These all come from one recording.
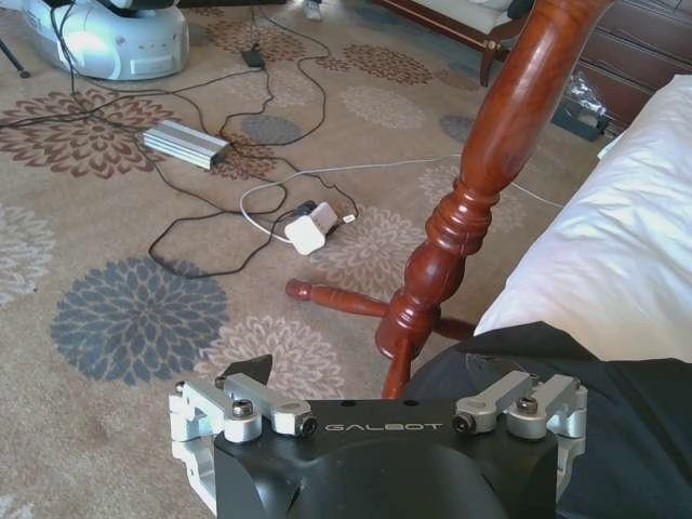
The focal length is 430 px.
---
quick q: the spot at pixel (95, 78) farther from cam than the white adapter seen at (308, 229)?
yes

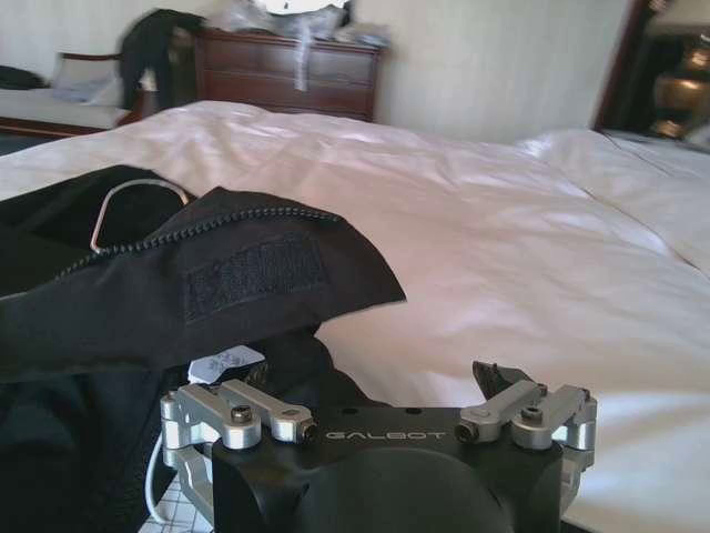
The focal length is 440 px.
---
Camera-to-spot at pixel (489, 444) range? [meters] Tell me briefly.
0.13 meters, roughly.

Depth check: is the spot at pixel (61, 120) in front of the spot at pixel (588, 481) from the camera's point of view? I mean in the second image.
no

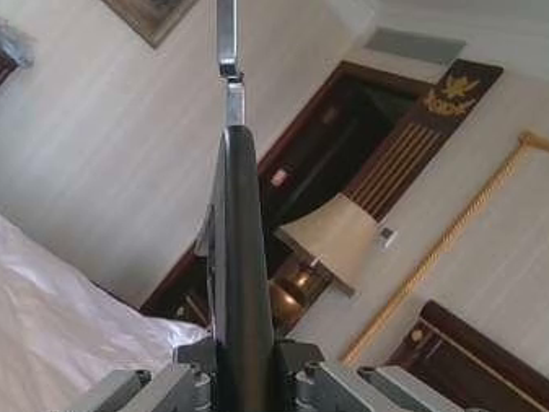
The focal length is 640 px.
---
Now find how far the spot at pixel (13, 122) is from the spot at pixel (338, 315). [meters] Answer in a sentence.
I'd say 1.94 meters.

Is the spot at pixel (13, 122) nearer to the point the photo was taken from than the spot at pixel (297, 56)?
yes

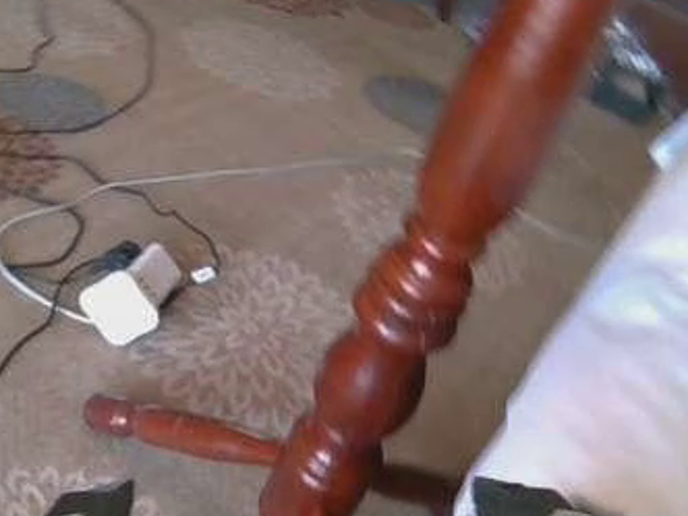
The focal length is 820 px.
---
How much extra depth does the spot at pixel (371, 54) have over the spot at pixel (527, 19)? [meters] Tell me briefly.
1.94 meters farther.

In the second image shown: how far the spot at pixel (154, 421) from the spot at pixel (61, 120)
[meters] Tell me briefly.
About 3.18 meters.

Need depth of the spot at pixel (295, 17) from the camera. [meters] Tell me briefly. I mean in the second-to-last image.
Depth: 3.87 meters.

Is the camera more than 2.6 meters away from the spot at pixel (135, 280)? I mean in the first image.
no

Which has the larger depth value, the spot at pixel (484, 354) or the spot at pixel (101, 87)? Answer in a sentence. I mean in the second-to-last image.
The spot at pixel (101, 87) is further away.

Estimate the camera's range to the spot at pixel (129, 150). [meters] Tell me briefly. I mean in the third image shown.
Roughly 3.66 meters from the viewpoint.

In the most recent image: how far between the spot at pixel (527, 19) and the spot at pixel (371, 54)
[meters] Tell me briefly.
About 1.99 meters apart.

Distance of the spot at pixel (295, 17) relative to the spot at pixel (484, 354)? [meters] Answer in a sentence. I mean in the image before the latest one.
It comes to 2.35 meters.

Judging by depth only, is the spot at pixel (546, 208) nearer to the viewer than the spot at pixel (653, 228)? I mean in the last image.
no

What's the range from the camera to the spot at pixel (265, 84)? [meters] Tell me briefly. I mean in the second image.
Around 2.78 meters.

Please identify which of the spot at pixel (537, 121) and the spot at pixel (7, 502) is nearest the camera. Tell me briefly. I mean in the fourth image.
Going with the spot at pixel (537, 121).

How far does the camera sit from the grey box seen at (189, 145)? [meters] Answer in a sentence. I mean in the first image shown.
It's 1.43 meters away.

